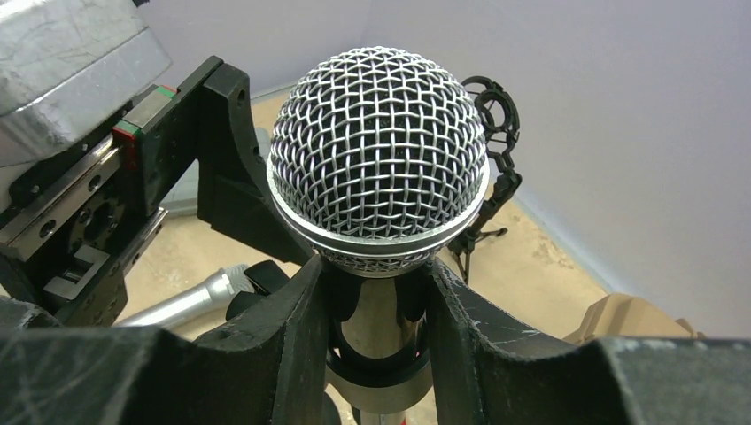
Question: Would a 2.7 inches slot accommodate the silver microphone @ (379, 168) widthwise? (yes/no)
Answer: Yes

